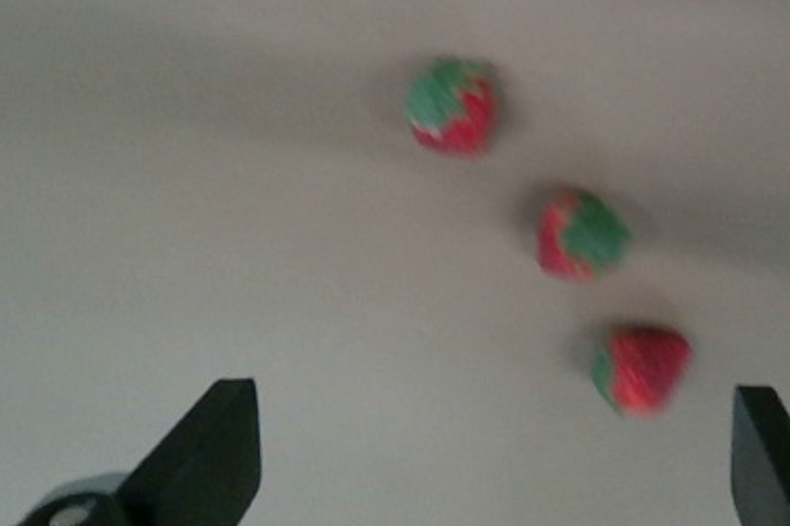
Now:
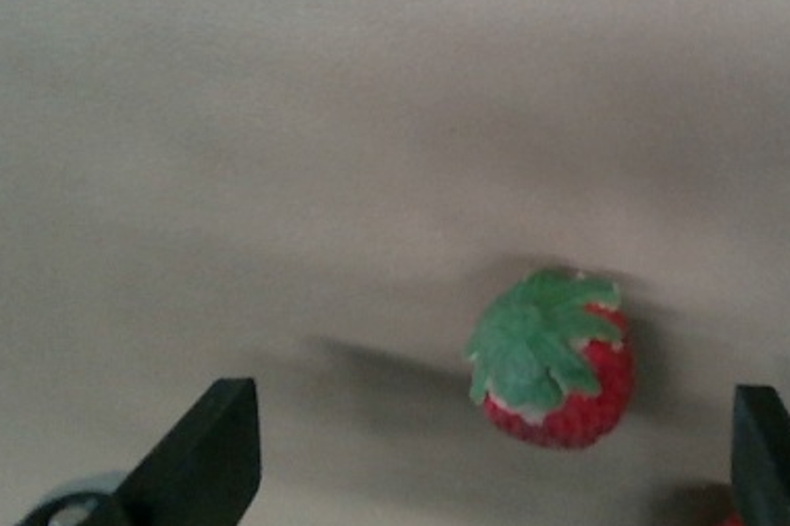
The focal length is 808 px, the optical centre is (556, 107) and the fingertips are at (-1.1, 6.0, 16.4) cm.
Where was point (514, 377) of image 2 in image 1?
[424, 112]
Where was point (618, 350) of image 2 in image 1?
[481, 99]
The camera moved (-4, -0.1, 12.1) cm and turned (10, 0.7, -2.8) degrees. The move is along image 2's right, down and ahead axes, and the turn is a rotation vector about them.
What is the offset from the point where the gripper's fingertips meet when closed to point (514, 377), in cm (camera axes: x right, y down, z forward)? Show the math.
Same point in image 1: (424, 112)
Lens distortion: small
With the camera's turn undone = (424, 112) rotated by (-10, -0.7, 2.8) degrees = (408, 248)
Shift in y = 248 - 377 = -129 px
Pixels from centre = 248 - 107 = 141 px
Depth = (focal length * move down - pixels from centre * move ahead) / shift = (808 * (-0.1) - 141 * 12.1) / (-129) = (-80.8 - 1706.1) / (-129) = -1786.9 / (-129) = 13.9 cm
Right of the camera = (x - centre x) * depth / focal length = (514 - 556) * 13.9 / 808 = -0.7 cm
Down from the camera = (y - centre y) * depth / focal length = (377 - 107) * 13.9 / 808 = 4.6 cm
From the fingertips = (right, down, depth) - fingertips = (-0.7, 4.6, 13.9) - (-1.1, 6.0, 16.4) = (0.4, -1.4, -2.5) cm
Is that point where the fingertips would close? maybe
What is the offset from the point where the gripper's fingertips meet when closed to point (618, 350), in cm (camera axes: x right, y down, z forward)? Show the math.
Same point in image 1: (481, 99)
Lens distortion: small
With the camera's turn undone = (481, 99) rotated by (-10, -0.7, 2.8) degrees = (467, 237)
Shift in x = 467 - 618 = -151 px
Pixels from centre = 467 - 556 = -89 px
Depth = (focal length * move right - pixels from centre * move ahead) / shift = (808 * (-4) - (-89) * 12.1) / (-151) = (-3232 - (-1076.9)) / (-151) = -2155.1 / (-151) = 14.3 cm
Right of the camera = (x - centre x) * depth / focal length = (618 - 556) * 14.3 / 808 = 1.1 cm
Down from the camera = (y - centre y) * depth / focal length = (350 - 107) * 14.3 / 808 = 4.3 cm
From the fingertips = (right, down, depth) - fingertips = (1.1, 4.3, 14.3) - (-1.1, 6.0, 16.4) = (2.2, -1.7, -2.1) cm
Is that point where the fingertips would close? no
